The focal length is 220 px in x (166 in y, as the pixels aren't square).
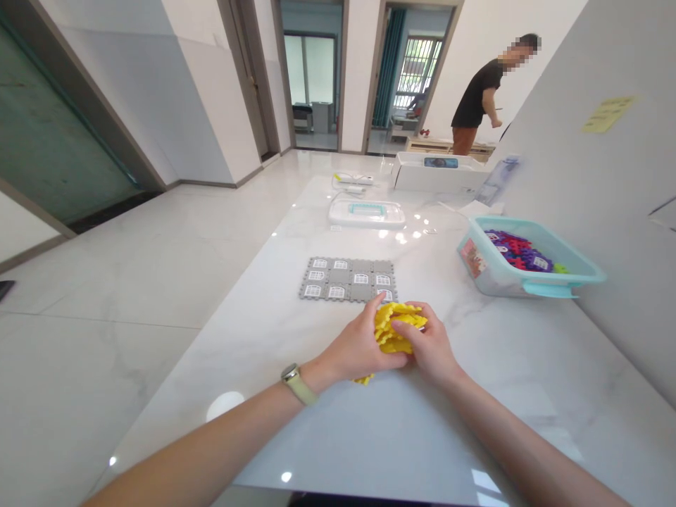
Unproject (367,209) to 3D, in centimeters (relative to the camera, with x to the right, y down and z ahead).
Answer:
(9.8, -19.3, 71.7)

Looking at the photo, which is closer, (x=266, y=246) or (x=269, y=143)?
(x=266, y=246)

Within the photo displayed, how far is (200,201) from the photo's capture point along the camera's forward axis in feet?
6.84

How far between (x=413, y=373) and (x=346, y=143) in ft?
14.30

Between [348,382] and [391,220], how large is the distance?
0.54 metres

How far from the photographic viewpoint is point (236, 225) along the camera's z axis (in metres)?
1.81

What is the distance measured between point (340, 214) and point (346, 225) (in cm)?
6.8

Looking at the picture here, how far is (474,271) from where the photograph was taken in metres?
0.47

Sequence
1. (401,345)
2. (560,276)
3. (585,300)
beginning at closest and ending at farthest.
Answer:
(401,345) < (560,276) < (585,300)

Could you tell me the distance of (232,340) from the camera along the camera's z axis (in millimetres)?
359

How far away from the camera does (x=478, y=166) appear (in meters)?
0.92

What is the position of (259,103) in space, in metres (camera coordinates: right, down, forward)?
(-0.979, -2.506, 2.805)

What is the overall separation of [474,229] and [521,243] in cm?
12.4

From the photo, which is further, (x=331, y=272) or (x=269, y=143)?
(x=269, y=143)

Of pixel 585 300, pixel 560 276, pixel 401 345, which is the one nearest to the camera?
pixel 401 345

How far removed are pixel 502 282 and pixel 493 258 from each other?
2.48 inches

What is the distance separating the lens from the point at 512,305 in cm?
42.1

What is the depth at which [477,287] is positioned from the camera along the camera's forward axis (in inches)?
17.91

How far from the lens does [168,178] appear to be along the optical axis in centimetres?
243.5

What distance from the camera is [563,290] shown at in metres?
0.36

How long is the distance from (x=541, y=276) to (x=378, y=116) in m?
6.56

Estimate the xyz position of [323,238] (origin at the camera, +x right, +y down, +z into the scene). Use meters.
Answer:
(-0.038, -0.052, 0.590)
